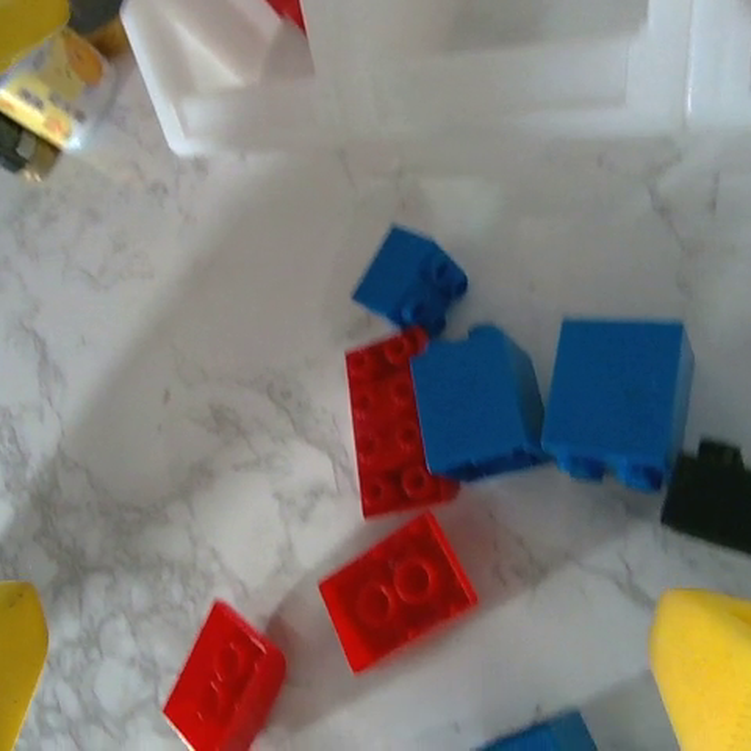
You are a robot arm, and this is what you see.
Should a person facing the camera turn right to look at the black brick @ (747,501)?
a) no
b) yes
a)
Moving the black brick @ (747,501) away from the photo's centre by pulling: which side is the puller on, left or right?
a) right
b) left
a)
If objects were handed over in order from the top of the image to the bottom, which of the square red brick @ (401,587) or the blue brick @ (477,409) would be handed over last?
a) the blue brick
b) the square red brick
b)
